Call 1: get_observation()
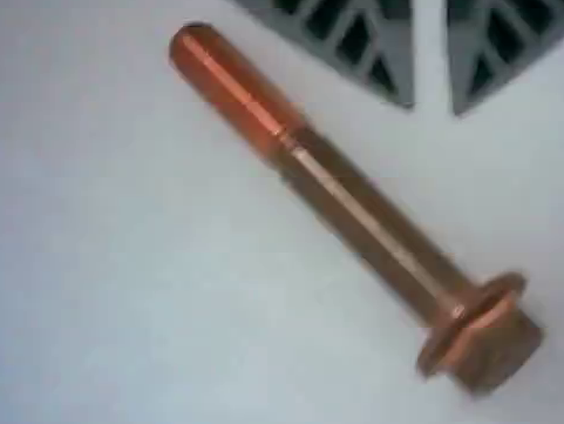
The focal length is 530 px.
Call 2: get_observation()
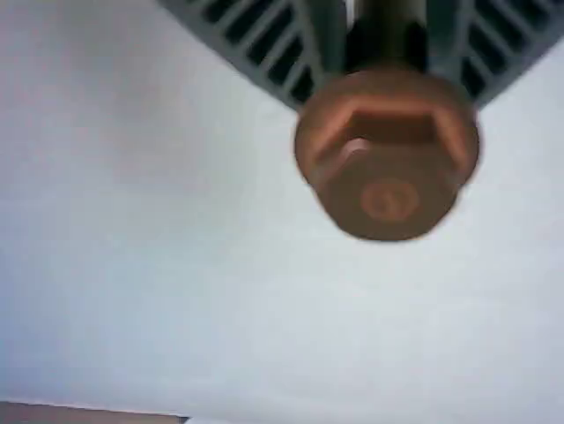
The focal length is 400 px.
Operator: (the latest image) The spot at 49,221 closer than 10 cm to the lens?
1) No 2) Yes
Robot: 1
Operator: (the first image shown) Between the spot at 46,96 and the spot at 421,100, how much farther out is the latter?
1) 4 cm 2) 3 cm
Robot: 1
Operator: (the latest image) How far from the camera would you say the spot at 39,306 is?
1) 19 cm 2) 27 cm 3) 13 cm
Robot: 2
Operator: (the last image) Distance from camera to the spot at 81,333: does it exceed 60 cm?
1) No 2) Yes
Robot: 1
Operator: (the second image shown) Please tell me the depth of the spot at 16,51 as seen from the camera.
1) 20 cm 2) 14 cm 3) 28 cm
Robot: 3
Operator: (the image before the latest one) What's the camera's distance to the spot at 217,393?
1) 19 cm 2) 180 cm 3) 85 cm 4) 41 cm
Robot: 1
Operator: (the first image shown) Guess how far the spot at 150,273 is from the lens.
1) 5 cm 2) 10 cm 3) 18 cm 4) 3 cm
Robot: 3
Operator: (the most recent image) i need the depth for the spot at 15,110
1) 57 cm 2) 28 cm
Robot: 2
